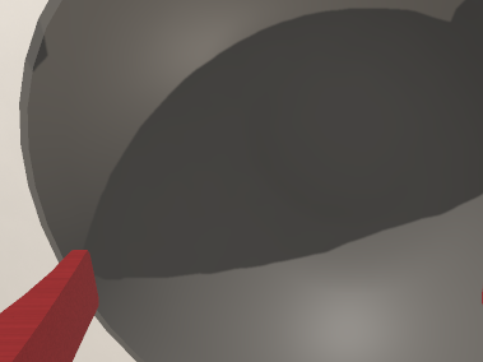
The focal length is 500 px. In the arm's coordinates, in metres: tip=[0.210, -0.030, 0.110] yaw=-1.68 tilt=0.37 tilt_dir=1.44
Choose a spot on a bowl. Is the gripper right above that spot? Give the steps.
Bowl: at (319, 163)
Going straight down, the gripper lands at: (348, 175)
Offset right in the image ≈ -0.011 m
Offset up in the image ≈ 0.003 m
Image right, in the arm's axes = (cos(yaw), sin(yaw)) = (cos(-1.68), sin(-1.68)) = (-0.109, -0.994)
Image up, in the arm's axes = (-sin(yaw), cos(yaw)) = (0.994, -0.109)
Move = offset right × image right + offset up × image up = -0.011 × (-0.109, -0.994) + 0.003 × (0.994, -0.109) = (0.004, 0.011) m
New position = tip + move = (0.210, -0.030) + (0.004, 0.011) = (0.214, -0.019) m
Distance to move = √(0.004² + 0.011²) = 0.012 m
Lined up (within 0.02 m)? 0.012 < 0.02, so yes
